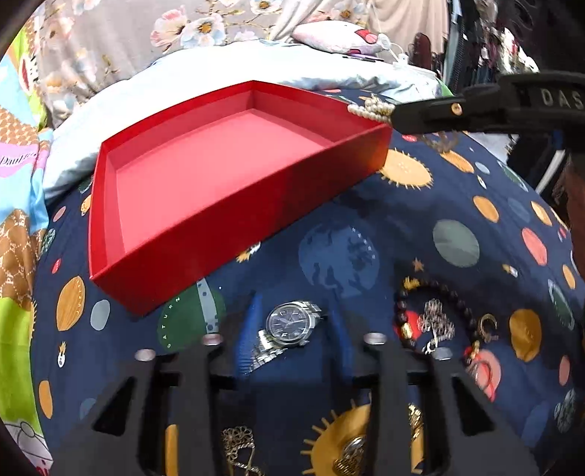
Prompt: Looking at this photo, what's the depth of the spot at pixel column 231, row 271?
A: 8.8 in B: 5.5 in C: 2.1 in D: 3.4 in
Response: B

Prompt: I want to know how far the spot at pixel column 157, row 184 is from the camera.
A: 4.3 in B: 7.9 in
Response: B

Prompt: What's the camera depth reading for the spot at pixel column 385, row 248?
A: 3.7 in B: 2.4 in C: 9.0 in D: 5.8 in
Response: D

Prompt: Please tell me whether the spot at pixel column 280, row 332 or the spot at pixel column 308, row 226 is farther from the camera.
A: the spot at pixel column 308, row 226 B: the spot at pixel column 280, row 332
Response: A

